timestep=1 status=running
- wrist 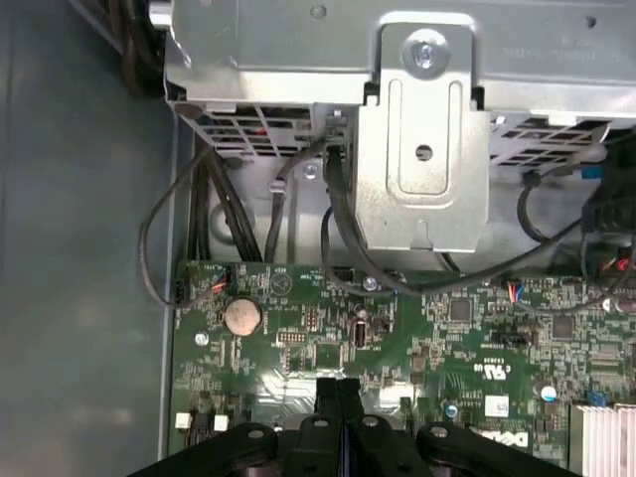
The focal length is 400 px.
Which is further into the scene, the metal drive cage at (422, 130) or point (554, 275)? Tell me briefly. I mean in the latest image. Looks like point (554, 275).
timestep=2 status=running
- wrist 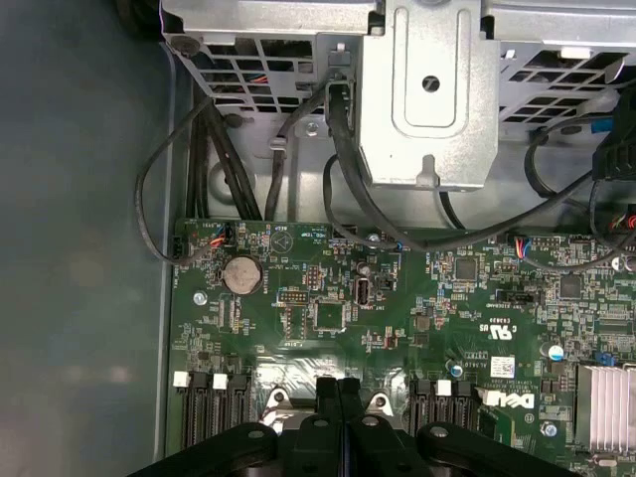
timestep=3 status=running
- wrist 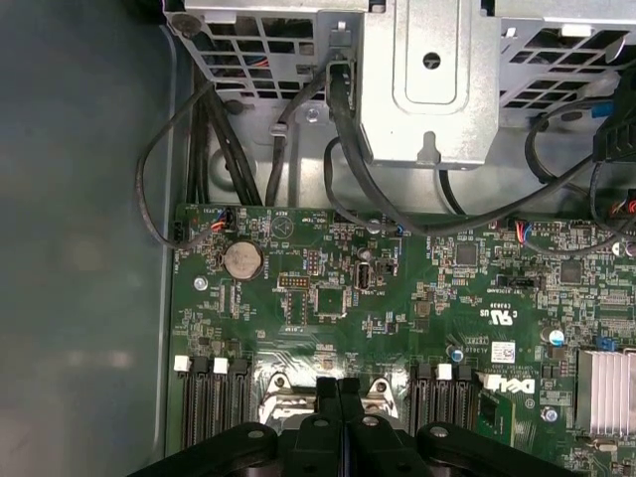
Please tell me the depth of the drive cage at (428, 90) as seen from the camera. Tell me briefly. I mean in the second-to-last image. Estimated at 13.7 centimeters.
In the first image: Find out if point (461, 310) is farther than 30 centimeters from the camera no
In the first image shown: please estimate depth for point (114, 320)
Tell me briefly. That's 16.4 centimeters.
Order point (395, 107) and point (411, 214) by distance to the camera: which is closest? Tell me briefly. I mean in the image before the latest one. point (395, 107)
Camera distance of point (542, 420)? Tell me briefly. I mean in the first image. Somewhere near 21.9 centimeters.
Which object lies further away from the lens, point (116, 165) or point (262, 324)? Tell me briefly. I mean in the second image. I think point (262, 324).
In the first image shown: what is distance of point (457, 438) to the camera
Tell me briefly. Roughly 10.0 centimeters from the viewpoint.
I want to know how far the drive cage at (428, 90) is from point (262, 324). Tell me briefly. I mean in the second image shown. That's roughly 14.4 centimeters.
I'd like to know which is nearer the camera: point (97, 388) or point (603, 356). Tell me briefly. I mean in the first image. The nearer one is point (97, 388).
